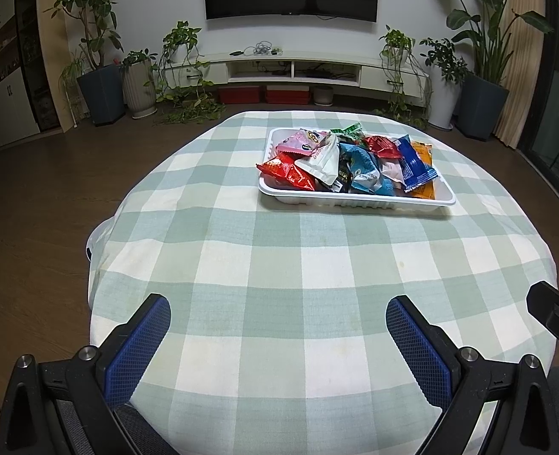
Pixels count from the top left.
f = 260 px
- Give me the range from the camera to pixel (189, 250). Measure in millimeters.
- 281 mm
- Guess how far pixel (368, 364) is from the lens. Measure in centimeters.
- 19.2 cm
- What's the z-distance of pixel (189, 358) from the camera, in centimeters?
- 19.4 cm
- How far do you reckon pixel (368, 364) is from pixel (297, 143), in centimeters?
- 28.0 cm
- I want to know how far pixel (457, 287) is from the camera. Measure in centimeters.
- 24.0 cm
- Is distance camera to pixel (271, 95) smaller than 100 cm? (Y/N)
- N
